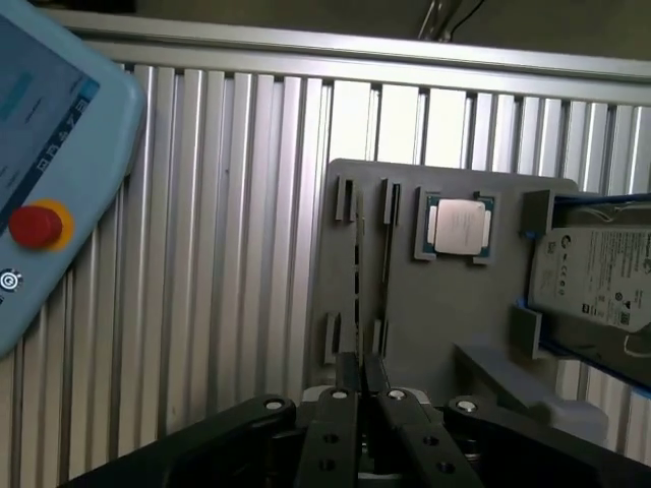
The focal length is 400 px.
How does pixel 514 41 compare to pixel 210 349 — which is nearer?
pixel 210 349

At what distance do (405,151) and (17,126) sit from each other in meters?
0.289

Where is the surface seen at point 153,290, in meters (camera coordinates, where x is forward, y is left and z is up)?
(0.327, 0.141, -0.034)

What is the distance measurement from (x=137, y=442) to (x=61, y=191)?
21.0 centimetres

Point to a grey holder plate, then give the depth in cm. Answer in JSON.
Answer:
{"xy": [448, 316], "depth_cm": 32.6}

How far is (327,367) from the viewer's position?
0.327 m

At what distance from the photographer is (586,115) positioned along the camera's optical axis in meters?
0.332

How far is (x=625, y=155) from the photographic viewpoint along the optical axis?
0.335m

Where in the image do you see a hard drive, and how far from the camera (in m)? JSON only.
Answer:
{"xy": [601, 276], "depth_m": 0.245}

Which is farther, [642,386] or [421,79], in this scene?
[421,79]

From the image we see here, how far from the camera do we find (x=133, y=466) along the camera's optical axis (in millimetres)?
75

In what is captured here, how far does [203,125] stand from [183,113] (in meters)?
0.018

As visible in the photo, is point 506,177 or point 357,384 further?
point 506,177

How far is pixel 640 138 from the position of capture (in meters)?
0.335

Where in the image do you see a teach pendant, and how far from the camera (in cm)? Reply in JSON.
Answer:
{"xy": [51, 154], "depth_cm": 28.3}

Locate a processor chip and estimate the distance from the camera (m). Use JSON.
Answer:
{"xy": [460, 223], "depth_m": 0.309}

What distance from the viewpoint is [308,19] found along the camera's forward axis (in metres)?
1.145

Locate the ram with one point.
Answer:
(359, 265)

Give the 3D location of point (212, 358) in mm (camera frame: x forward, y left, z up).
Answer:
(330, 93, -91)

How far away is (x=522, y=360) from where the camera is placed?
1.085 feet

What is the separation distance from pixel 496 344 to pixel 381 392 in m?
0.254

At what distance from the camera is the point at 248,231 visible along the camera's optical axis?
328mm
